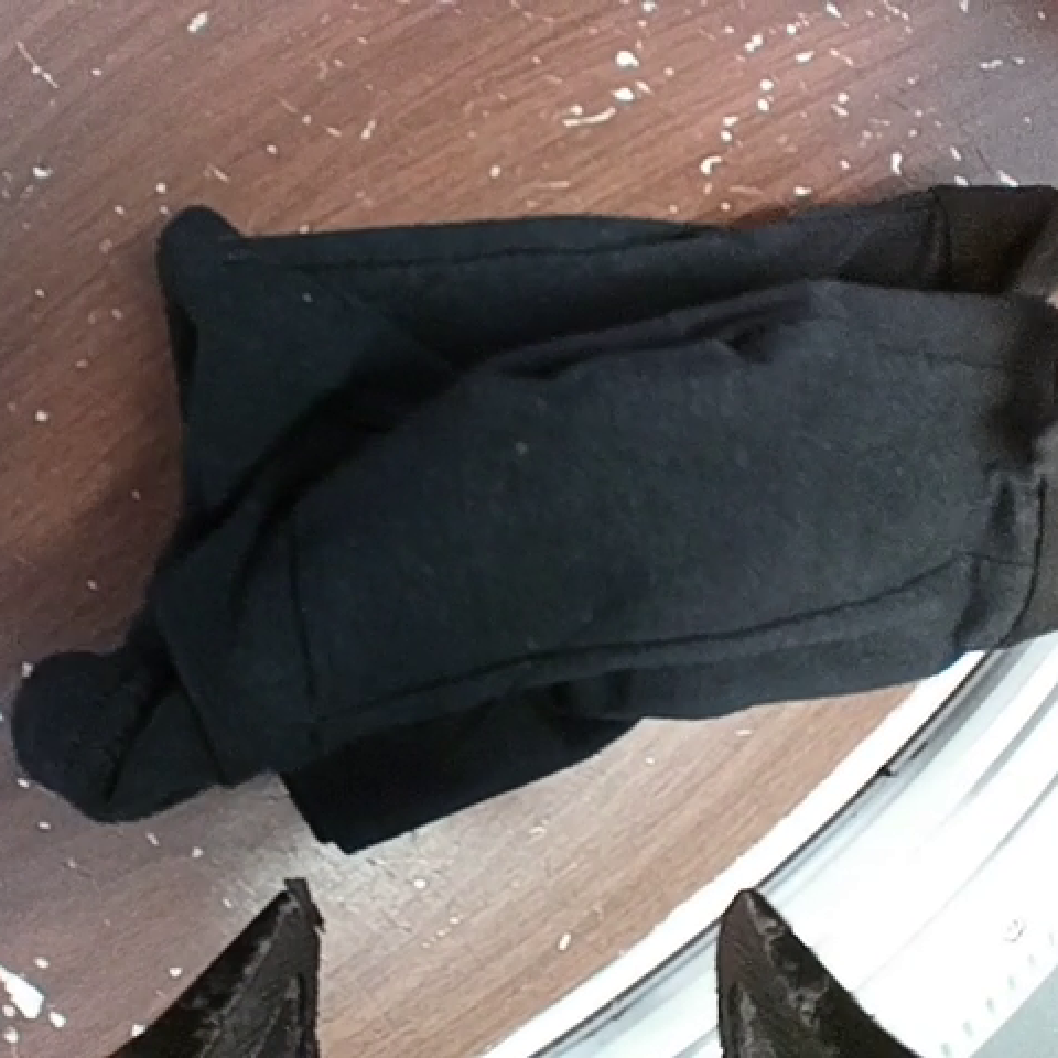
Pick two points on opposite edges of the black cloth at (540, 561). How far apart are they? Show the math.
True span ≈ 10.7 cm
Edge pixels: (531, 220), (547, 773)
Apparent span = sqrt((547 - 531)^2 + (773 - 220)^2) = 553 px
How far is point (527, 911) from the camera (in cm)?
15.2
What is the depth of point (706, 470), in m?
0.12
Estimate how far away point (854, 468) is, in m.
0.13
